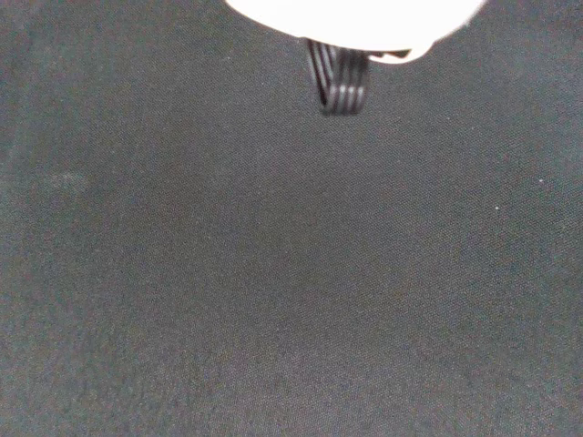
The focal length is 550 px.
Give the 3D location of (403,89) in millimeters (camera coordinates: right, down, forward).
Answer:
(45, -53, 229)

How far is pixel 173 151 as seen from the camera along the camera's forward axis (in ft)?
0.779

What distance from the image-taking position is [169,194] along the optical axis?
0.773 feet

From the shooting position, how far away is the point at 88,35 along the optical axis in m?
0.248

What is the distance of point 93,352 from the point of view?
23.1cm

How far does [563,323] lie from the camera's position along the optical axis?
211 mm

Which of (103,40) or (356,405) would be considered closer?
(356,405)

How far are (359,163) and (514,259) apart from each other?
0.071 m

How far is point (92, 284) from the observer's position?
0.235 metres

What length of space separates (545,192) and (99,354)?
0.189 metres

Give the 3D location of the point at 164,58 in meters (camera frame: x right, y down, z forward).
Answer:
(-0.056, -0.070, 0.243)

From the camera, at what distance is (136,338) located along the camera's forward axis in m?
0.230

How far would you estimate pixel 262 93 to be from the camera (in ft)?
0.773

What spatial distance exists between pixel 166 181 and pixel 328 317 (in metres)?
0.089

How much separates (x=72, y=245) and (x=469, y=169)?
0.167m

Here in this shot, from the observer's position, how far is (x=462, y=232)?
0.720 feet

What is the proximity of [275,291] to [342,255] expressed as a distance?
31 mm

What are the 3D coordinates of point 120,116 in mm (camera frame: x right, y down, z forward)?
(-75, -44, 242)

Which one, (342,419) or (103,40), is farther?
(103,40)

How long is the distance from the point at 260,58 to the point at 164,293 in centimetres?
10.7
